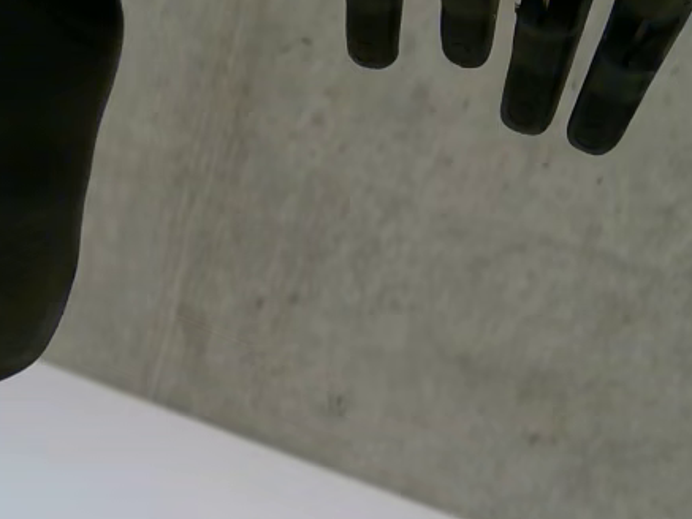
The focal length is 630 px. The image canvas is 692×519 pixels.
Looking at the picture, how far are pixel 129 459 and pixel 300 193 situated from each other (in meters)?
0.312

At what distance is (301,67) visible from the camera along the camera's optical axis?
642 millimetres

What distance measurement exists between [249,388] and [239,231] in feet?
0.565

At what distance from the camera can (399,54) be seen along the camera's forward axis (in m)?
0.619

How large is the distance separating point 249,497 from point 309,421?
4.45 inches

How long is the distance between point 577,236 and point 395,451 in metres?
0.287

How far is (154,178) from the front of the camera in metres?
0.687

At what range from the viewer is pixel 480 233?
0.616 meters

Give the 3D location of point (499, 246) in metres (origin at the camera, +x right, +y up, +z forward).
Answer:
(0.150, 0.013, 0.613)

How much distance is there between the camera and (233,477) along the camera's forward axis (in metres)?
0.607

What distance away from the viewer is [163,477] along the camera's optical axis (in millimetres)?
577

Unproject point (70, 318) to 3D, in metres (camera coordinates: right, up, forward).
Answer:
(-0.322, -0.069, 0.723)

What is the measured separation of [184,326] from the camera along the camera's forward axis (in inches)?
27.29

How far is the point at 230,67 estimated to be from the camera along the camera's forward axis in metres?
0.658

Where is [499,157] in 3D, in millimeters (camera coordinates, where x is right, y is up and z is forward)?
(148, 98, 607)

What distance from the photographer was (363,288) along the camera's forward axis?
64.6cm

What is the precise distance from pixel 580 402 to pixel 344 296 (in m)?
0.257

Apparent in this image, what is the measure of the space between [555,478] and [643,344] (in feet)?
0.527
